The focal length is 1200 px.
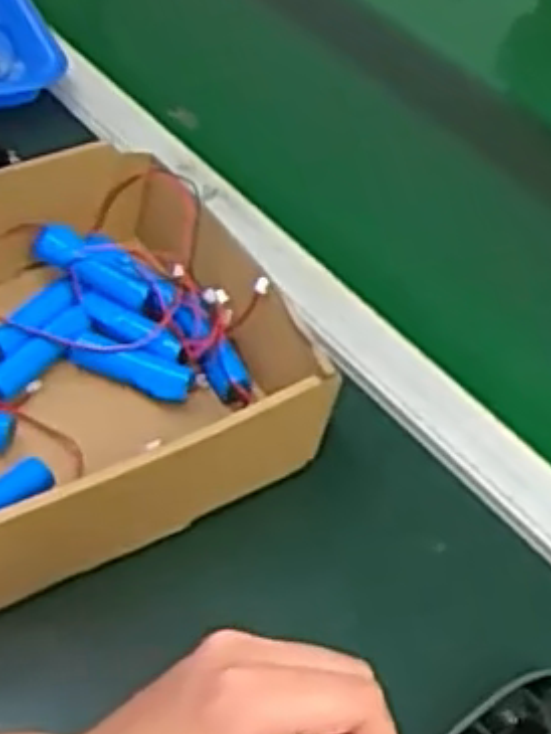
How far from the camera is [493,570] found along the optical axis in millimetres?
572

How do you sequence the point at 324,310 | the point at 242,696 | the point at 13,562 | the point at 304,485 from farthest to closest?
the point at 324,310, the point at 304,485, the point at 13,562, the point at 242,696

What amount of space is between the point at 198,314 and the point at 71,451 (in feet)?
0.33

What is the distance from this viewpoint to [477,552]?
0.58 m

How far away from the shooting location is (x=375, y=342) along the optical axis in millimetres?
669

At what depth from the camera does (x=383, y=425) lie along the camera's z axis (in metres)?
0.61

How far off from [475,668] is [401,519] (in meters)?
0.08

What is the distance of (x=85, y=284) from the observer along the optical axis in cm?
64.7

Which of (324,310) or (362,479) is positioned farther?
(324,310)

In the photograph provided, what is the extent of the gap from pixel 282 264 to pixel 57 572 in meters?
0.25

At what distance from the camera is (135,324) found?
0.64 m

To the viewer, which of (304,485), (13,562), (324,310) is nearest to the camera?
(13,562)

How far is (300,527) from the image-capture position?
58.8 cm

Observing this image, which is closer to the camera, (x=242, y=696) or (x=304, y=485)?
(x=242, y=696)

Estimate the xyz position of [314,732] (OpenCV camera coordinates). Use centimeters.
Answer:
(1.3, 12.3, 40.8)

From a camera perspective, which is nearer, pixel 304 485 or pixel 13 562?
pixel 13 562

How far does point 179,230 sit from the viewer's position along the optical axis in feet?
2.18

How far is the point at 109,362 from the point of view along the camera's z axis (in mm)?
621

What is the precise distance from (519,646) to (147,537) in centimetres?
17.8

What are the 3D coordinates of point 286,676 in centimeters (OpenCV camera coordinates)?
(0.4, 10.5, 41.1)

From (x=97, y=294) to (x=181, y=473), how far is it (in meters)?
0.15

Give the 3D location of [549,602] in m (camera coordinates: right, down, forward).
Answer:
(0.127, 0.109, 0.560)

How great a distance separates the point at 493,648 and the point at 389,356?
6.92 inches
